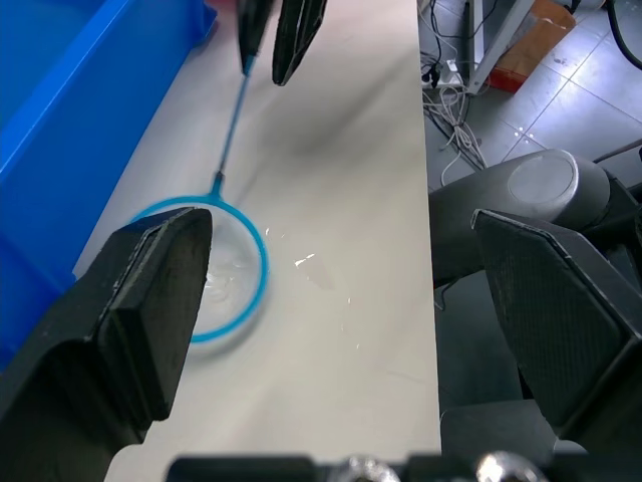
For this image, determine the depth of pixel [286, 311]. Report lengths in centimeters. 20.0
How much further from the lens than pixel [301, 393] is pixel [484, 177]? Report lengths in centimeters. 21.8
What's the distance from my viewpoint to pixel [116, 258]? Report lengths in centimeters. 6.4
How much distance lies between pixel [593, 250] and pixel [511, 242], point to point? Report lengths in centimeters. 1.6
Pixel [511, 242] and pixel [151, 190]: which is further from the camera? pixel [151, 190]
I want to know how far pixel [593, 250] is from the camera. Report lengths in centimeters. 7.0
